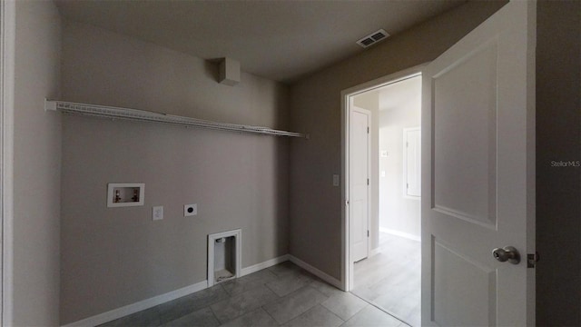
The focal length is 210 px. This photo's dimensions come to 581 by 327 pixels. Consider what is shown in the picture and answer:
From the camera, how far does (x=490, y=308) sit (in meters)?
1.04

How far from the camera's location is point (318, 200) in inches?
100

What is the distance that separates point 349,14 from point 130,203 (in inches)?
91.2

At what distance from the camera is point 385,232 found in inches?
166

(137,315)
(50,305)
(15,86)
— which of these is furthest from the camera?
(137,315)

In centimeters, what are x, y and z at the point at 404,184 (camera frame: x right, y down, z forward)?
(213, 40, 401)

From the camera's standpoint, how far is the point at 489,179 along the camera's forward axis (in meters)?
1.04

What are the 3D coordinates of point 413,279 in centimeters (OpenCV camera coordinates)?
(142, 134, 248)

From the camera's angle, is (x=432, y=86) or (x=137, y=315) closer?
(x=432, y=86)

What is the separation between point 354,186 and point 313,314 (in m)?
1.60

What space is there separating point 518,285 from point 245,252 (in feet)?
7.53

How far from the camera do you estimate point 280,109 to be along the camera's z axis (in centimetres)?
290

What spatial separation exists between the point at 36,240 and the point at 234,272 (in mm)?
1697

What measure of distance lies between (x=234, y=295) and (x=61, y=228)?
4.94ft

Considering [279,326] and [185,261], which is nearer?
[279,326]

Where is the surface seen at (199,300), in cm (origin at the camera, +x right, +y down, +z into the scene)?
(-87, 130, 204)

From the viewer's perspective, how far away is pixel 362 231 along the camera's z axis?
120 inches

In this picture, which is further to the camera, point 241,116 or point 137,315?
point 241,116

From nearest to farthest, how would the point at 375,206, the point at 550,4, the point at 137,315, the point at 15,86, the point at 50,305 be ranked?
1. the point at 15,86
2. the point at 550,4
3. the point at 50,305
4. the point at 137,315
5. the point at 375,206

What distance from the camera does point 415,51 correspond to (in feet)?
5.51

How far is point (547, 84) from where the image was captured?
113cm

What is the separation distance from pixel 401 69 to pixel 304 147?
134 centimetres

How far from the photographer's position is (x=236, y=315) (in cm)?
185
